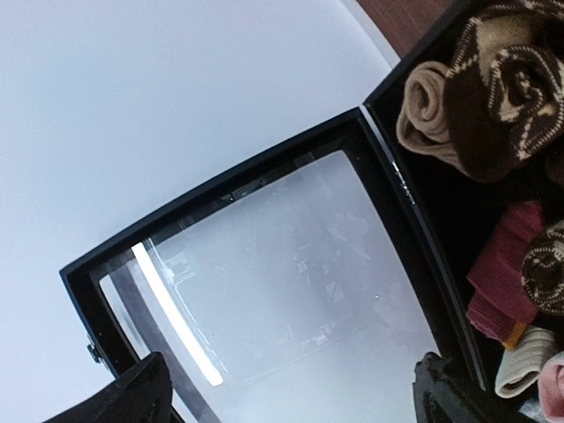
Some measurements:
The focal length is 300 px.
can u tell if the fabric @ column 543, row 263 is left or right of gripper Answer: Right.
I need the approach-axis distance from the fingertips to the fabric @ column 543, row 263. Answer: 0.9 cm.
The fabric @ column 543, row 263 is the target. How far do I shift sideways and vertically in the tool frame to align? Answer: Right: 9.8 cm; up: 3.6 cm.
